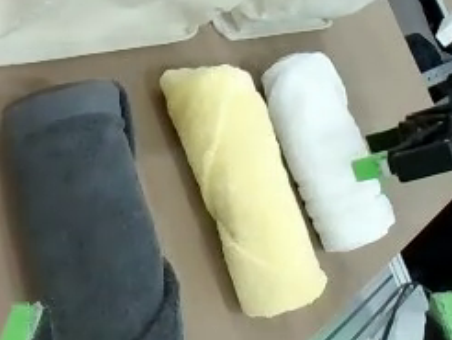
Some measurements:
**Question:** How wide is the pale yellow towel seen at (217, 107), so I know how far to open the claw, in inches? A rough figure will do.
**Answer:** 3 in.

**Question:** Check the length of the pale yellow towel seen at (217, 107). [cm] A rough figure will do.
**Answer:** 21 cm.

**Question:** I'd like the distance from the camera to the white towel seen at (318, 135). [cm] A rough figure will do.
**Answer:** 66 cm.

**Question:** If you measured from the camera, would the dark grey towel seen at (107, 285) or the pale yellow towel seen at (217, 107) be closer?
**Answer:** The dark grey towel.

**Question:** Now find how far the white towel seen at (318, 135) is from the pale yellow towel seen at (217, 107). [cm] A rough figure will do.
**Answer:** 15 cm.

